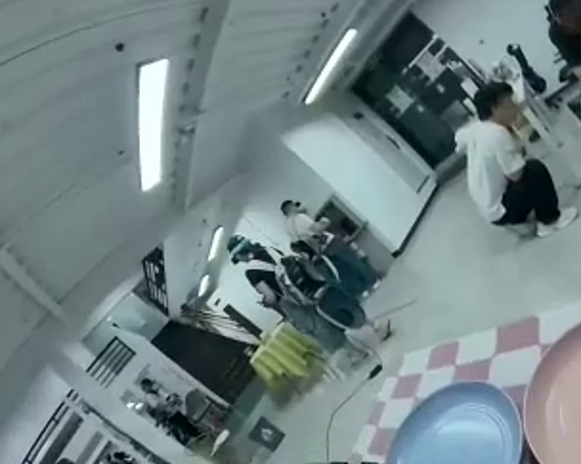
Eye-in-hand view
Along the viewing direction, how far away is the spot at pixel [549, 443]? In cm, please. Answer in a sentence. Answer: The z-distance from the camera to the spot at pixel [549, 443] is 18.9 centimeters.
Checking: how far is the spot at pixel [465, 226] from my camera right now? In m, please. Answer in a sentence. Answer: From the viewpoint of this photo, the spot at pixel [465, 226] is 2.751 meters away.
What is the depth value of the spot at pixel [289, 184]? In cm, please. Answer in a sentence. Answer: In this image, the depth of the spot at pixel [289, 184] is roughly 447.7 centimeters.
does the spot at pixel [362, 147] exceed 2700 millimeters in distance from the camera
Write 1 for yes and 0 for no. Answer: 1
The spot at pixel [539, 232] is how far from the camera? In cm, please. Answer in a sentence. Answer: The distance from the camera to the spot at pixel [539, 232] is 148.0 centimeters.
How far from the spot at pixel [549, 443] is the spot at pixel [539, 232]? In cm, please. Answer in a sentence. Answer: As the crow flies, the spot at pixel [539, 232] to the spot at pixel [549, 443] is 184.0 centimeters.
